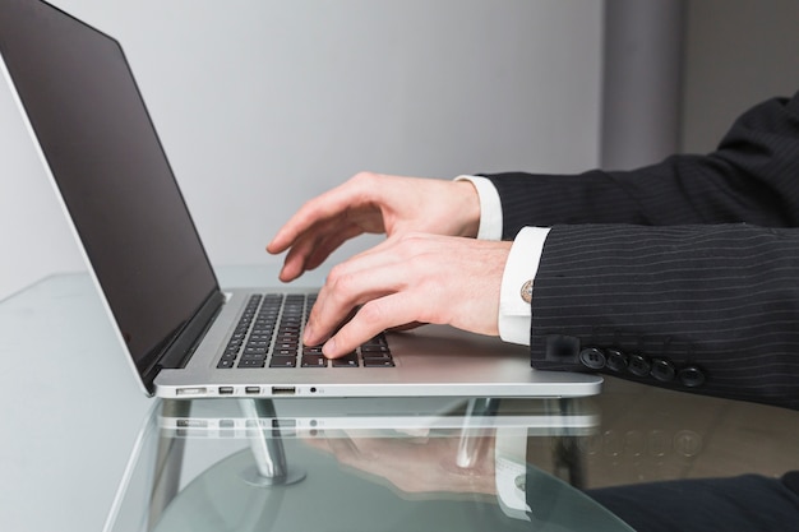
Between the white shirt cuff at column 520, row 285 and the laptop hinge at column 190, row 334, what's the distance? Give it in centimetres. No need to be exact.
22 cm.
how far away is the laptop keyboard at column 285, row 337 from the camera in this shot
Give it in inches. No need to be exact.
32 in.
